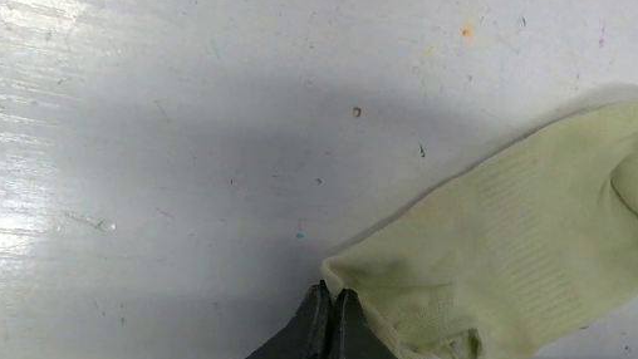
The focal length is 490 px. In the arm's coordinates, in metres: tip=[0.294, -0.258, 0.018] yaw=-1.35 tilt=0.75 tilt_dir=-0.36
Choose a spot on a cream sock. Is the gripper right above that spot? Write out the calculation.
Cream sock: at (563, 225)
Spot straight below the gripper: (326, 289)
Error right in the image ≈ 0.088 m
Error up in the image ≈ 0.015 m
Image right, in the arm's axes = (cos(yaw), sin(yaw)) = (cos(-1.35), sin(-1.35)) = (0.219, -0.976)
Image up, in the arm's axes = (-sin(yaw), cos(yaw)) = (0.976, 0.219)
Move = error right × image right + error up × image up = 0.088 × (0.219, -0.976) + 0.015 × (0.976, 0.219) = (0.034, -0.083) m
Target = tip + move = (0.294, -0.258) + (0.034, -0.083) = (0.328, -0.341) m
Length of the move = √(0.034² + (-0.083)²) = 0.090 m
Lined up (within 0.02 m)? 0.090 ≥ 0.02, so no
